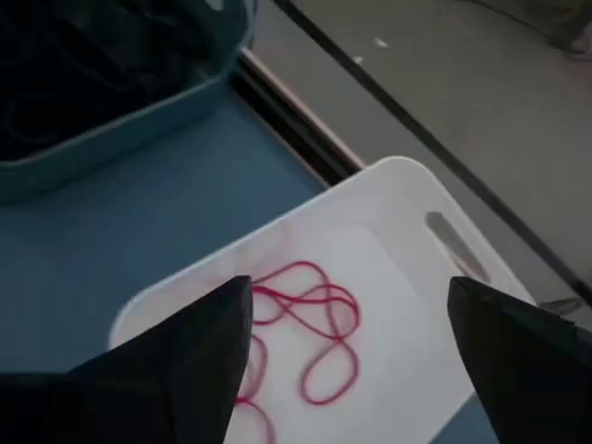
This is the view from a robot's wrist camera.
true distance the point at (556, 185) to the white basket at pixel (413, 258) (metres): 1.701
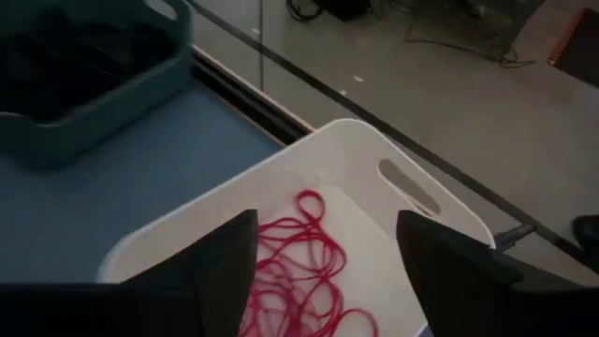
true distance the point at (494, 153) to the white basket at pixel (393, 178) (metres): 1.648
